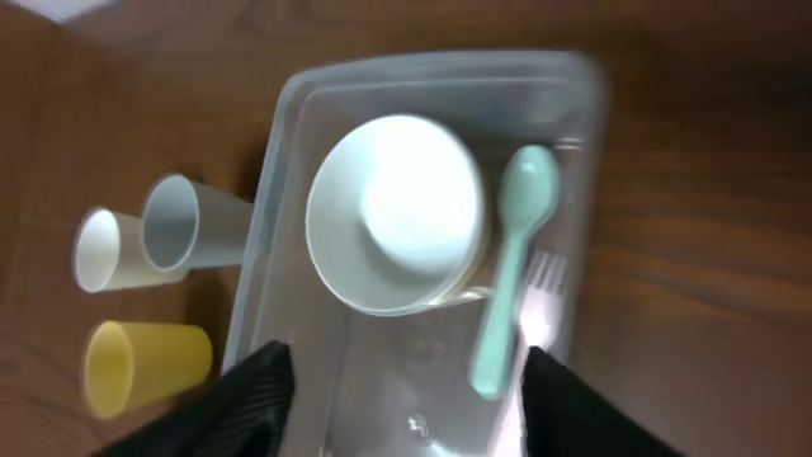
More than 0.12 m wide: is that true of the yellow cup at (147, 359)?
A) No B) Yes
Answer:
A)
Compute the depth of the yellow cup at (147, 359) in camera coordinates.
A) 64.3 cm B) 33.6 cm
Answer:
B)
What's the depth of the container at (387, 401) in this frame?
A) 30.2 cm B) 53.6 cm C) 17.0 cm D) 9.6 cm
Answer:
A)
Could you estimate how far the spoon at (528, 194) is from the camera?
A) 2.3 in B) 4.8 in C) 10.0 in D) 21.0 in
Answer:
C)
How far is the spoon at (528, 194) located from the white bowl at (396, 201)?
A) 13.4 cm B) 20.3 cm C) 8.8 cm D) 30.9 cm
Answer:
C)
